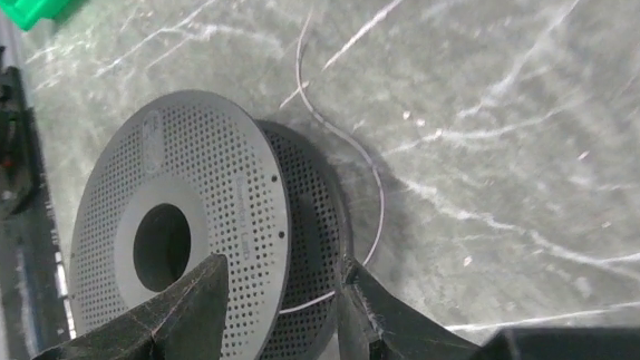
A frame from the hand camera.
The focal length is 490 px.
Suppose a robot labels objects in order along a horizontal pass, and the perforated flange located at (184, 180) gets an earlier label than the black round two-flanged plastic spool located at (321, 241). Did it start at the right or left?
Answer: Left.
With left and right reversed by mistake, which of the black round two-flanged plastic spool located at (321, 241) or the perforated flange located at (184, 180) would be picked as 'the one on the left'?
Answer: The black round two-flanged plastic spool.
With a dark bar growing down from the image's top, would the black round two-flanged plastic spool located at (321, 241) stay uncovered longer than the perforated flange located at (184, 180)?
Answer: Yes.
